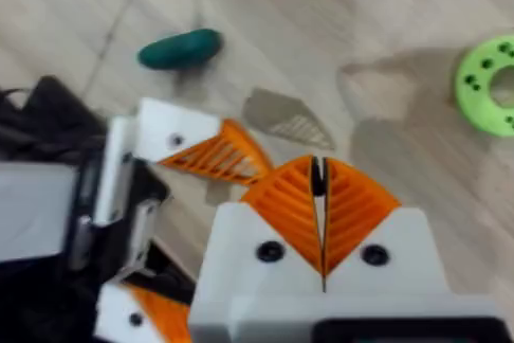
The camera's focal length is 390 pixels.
In the real world, how wide is the dark green vegetable?
[A] 0.6 inches [B] 1.3 inches

[B] 1.3 inches

how long is the dark green vegetable
[A] 0.8 inches [B] 1.6 inches [C] 7.1 inches [D] 3.4 inches

[D] 3.4 inches

At what distance from the camera does the dark green vegetable appear?
[A] 28.4 inches [B] 14.9 inches

[B] 14.9 inches

